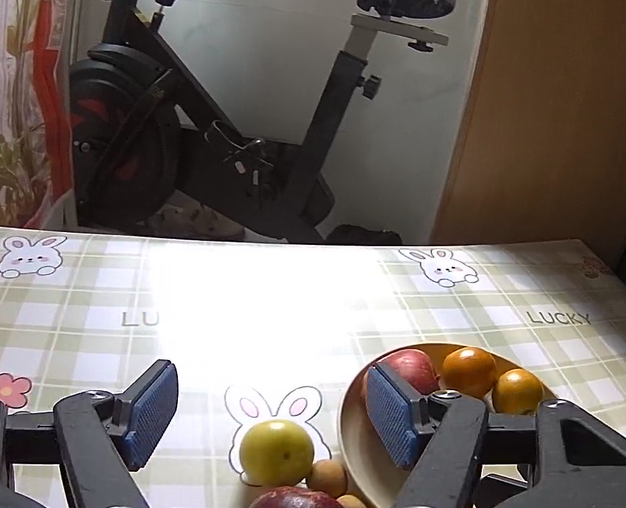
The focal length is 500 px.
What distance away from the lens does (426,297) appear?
0.521 metres

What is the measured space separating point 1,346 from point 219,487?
222 millimetres

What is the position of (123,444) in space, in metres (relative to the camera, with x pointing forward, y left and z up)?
(0.093, 0.038, -0.039)

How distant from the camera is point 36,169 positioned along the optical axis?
3.257 ft

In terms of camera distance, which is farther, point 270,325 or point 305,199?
point 305,199

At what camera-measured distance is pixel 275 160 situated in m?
1.153

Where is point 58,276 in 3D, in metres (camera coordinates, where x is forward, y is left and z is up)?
(0.452, 0.249, -0.023)

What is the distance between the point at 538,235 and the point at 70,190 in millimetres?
1098

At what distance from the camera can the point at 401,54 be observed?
1.269 meters

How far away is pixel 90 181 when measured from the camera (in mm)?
1269

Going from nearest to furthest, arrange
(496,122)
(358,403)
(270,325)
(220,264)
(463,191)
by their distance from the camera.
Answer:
1. (358,403)
2. (270,325)
3. (220,264)
4. (496,122)
5. (463,191)

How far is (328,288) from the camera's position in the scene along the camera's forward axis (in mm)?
511

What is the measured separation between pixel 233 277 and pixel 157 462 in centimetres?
22.9

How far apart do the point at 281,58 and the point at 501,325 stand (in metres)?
1.073

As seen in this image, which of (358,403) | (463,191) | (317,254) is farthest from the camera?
(463,191)

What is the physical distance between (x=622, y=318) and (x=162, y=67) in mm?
1084

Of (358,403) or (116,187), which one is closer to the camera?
(358,403)

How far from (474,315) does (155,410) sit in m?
0.444

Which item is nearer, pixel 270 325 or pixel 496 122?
pixel 270 325

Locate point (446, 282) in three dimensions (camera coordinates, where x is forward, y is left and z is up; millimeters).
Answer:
(555, -150, -32)

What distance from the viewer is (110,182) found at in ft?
4.187

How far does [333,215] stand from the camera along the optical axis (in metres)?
1.516

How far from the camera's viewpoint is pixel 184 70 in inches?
43.90
